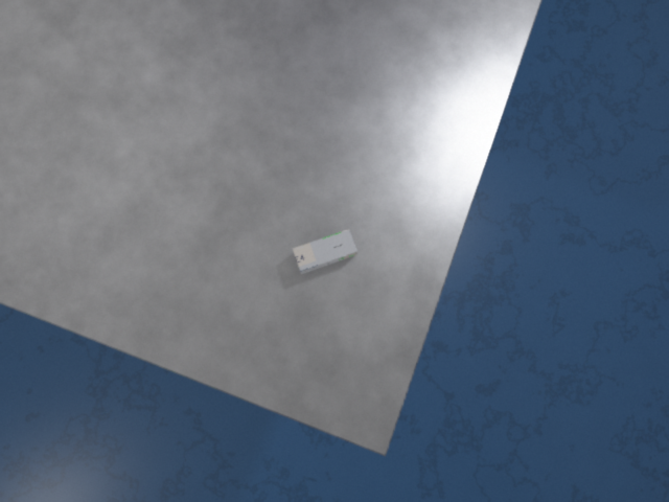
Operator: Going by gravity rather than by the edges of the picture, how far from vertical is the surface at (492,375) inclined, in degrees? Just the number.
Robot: 90
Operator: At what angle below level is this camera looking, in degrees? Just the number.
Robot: 80
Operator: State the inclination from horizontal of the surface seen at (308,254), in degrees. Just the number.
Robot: 0
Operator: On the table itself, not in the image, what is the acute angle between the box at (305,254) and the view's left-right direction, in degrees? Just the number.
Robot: 20
